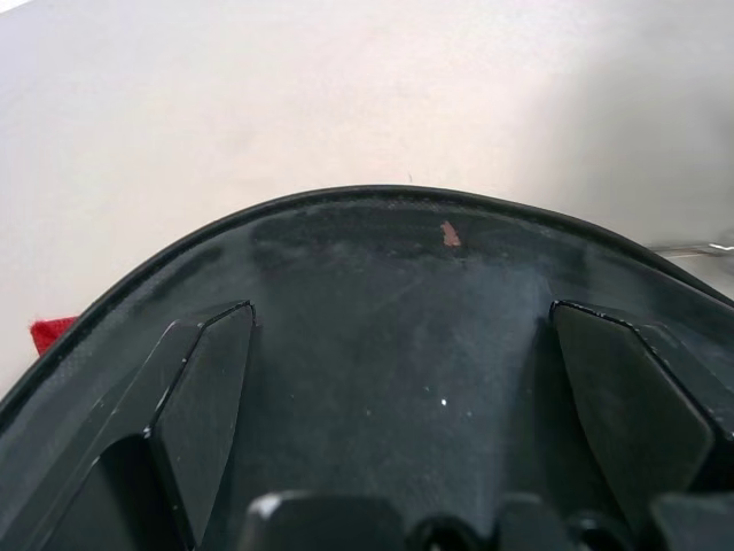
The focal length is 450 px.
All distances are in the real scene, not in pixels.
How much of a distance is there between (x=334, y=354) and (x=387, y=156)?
80 mm

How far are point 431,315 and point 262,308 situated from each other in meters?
0.04

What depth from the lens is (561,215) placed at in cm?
12.1

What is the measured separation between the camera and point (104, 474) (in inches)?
2.12

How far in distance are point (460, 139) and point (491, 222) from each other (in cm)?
5.2

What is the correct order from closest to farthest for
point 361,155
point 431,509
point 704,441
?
point 704,441 → point 431,509 → point 361,155

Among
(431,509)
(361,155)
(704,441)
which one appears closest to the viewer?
(704,441)

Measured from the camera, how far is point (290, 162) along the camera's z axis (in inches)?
6.27

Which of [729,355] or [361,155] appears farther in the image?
[361,155]

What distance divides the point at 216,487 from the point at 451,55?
181 millimetres

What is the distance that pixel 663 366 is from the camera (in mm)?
68

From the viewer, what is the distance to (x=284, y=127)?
170 mm

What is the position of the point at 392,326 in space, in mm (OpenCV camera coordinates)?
(6, 12, 107)

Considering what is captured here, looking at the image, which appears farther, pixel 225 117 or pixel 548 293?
pixel 225 117

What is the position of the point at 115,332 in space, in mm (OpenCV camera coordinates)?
(-59, 13, 105)

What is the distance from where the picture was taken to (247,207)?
0.15 metres

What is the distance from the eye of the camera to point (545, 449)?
3.44 inches

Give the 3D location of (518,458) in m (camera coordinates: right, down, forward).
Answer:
(0.030, 0.036, 0.088)

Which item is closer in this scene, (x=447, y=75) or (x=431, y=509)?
(x=431, y=509)

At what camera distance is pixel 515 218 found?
0.380ft

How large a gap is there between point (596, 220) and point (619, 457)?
79mm

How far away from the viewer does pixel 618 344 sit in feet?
0.27

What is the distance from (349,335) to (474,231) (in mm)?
44
